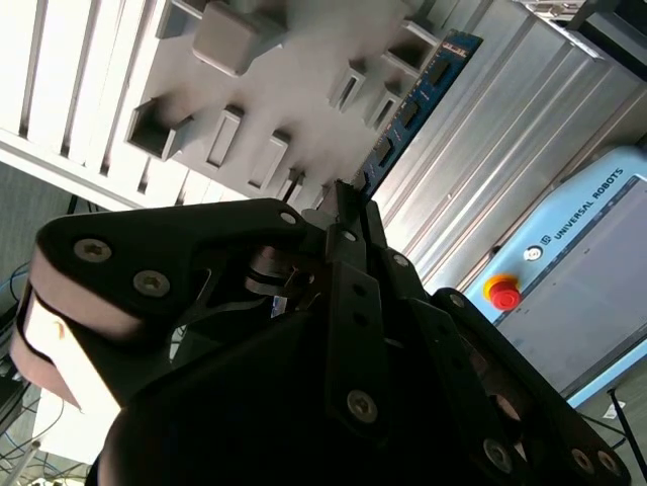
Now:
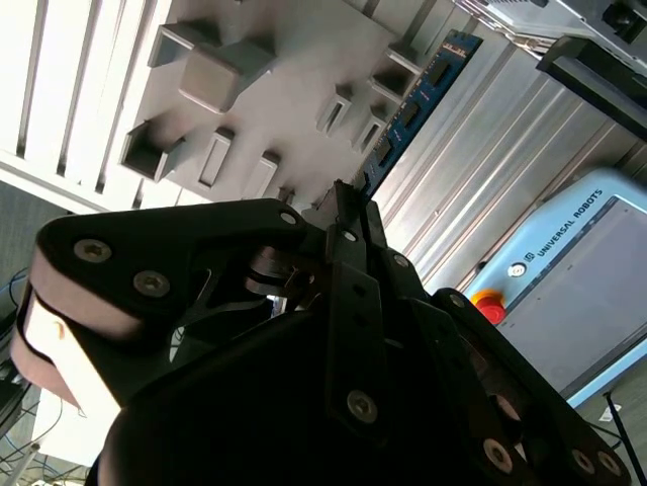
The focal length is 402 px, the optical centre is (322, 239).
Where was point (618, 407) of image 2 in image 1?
[622, 404]
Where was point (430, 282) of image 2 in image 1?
[440, 270]
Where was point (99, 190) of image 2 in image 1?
[104, 172]
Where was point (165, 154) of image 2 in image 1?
[173, 131]
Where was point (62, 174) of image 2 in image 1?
[66, 155]
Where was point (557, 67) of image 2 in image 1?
[590, 25]
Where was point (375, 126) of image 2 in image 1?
[390, 102]
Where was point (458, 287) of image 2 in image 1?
[470, 273]
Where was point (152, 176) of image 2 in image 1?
[159, 155]
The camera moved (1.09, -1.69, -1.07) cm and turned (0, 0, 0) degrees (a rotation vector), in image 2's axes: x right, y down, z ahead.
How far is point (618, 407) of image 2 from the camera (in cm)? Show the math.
In image 1: (622, 404)
Lens distortion: small
Without the rotation = (622, 404) rotated by (0, 0, 0) degrees = (622, 404)
Shift in x = 622 - 618 = 4 px, too small to triangulate
Depth by eye ≈ 178.6 cm
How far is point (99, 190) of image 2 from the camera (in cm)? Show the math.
In image 1: (104, 172)
Lens distortion: small
Without the rotation = (104, 172) rotated by (0, 0, 0) degrees = (104, 172)
Shift in y = 172 - 190 = -18 px
Pixels from centre = 172 - 239 = -67 px
Depth = (focal length · move down - pixels from centre · move ahead) / shift = (402 · (-1.69) - (-67) · (-1.07)) / (-18) = (-679.38 - 71.69) / (-18) = -751.07 / (-18) = 41.7 cm
